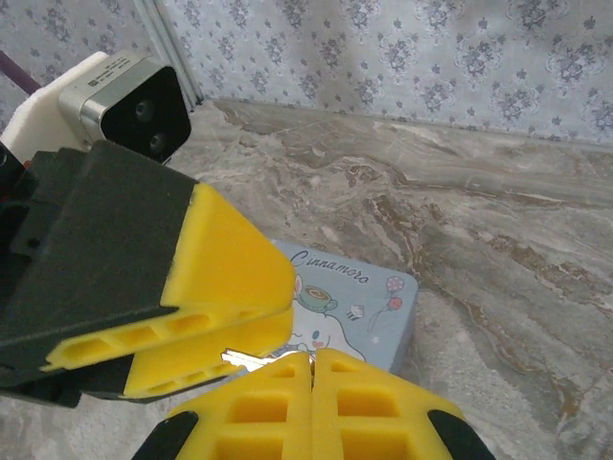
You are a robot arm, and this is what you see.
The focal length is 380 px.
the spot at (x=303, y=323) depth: 33 cm.
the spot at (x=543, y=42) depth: 45 cm.
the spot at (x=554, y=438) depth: 30 cm.
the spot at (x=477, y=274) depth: 41 cm.
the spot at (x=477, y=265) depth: 42 cm.
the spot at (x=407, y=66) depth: 55 cm.
